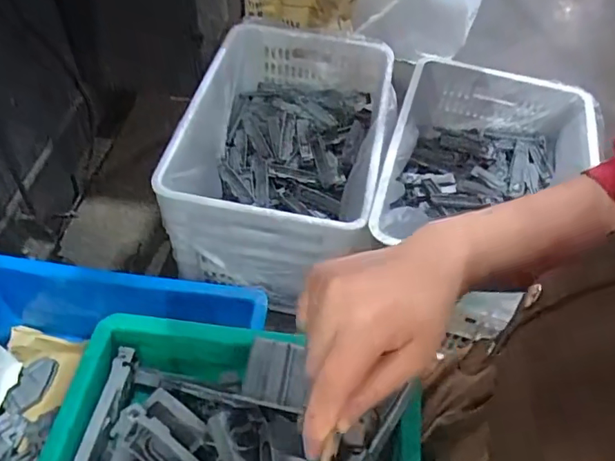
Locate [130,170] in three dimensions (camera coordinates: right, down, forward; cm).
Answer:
(-43.3, -14.7, 124.3)

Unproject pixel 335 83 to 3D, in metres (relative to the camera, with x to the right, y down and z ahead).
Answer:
(0.063, -0.330, 1.143)

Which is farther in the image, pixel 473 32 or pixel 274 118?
pixel 473 32

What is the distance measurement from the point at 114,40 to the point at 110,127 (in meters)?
0.212

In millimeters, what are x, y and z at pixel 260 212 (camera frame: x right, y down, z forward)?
(-73, -28, 797)

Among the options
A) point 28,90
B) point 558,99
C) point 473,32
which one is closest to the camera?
point 28,90

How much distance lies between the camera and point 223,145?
106.2 centimetres

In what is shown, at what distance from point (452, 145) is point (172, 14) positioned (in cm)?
64.1

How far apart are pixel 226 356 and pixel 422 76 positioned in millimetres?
811

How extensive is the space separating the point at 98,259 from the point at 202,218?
433 mm

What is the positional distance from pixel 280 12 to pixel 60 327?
0.886 meters

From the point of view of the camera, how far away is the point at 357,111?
1.189m

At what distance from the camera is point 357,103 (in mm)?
1181

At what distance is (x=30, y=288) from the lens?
851 mm

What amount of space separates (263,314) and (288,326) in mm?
286

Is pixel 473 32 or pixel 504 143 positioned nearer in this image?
pixel 504 143

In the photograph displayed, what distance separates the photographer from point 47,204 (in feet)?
3.690

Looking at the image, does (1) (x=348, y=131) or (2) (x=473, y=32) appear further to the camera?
(2) (x=473, y=32)

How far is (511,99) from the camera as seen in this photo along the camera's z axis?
3.613ft

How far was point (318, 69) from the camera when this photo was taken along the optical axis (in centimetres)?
111.3

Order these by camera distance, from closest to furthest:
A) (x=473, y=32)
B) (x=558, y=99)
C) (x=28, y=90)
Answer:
(x=28, y=90) → (x=558, y=99) → (x=473, y=32)

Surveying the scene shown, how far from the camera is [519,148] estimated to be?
3.599ft

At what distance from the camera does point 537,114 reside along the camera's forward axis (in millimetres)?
1102
